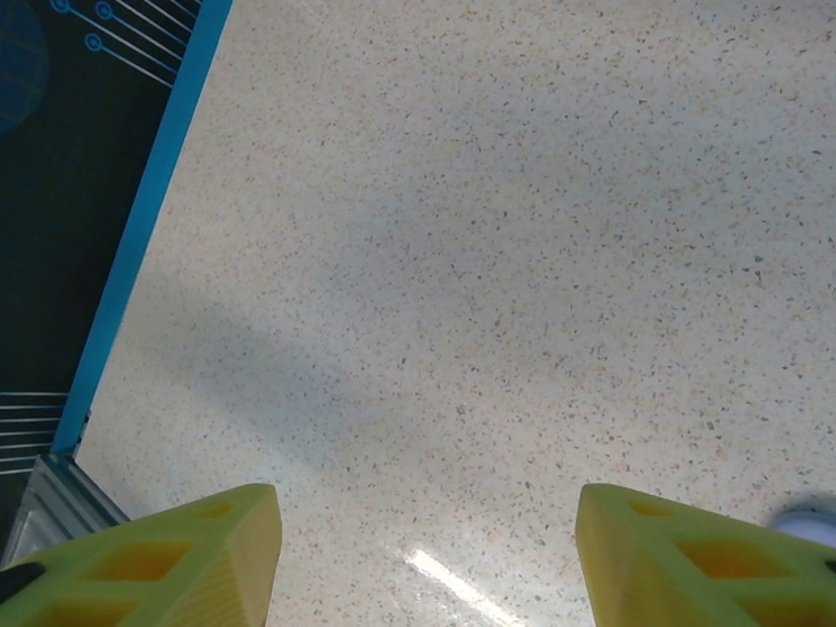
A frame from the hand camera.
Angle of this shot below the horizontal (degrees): 59
